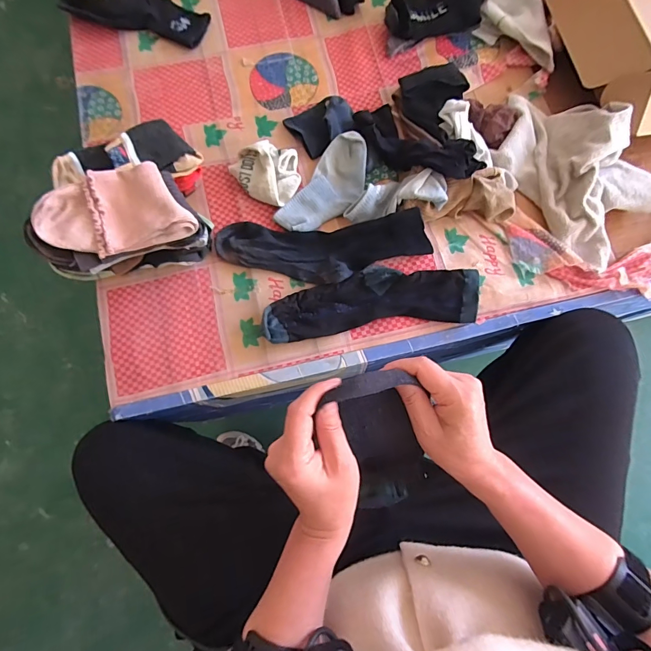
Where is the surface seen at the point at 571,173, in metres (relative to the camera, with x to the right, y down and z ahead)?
(0.352, -0.217, 0.547)

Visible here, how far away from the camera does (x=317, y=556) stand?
29.8cm

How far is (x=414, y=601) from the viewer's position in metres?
0.331

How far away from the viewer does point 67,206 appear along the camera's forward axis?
454 mm

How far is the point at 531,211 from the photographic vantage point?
58.0 cm

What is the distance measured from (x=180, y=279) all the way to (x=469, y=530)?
1.583 feet

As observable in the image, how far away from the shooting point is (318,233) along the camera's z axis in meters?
0.542

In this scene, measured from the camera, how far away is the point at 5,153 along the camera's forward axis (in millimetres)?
1217

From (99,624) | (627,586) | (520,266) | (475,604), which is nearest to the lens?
(627,586)

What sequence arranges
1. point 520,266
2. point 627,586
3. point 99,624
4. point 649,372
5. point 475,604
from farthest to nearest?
point 649,372
point 99,624
point 520,266
point 475,604
point 627,586

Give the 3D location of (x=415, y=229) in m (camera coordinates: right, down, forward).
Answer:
(0.124, -0.133, 0.528)

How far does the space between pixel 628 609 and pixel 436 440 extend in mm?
179

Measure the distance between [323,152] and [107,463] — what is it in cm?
53.1

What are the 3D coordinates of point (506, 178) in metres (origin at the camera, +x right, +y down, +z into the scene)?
(0.274, -0.222, 0.577)

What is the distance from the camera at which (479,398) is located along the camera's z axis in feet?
1.013

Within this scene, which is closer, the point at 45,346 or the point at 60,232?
the point at 60,232

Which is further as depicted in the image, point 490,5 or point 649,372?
point 649,372

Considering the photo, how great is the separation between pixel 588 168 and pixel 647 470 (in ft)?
2.999

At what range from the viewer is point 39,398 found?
1.082 m

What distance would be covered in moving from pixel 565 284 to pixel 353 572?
471 mm

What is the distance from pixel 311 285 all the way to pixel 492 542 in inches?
14.69

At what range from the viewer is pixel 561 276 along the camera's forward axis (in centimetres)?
54.9

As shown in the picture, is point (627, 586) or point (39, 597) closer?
point (627, 586)
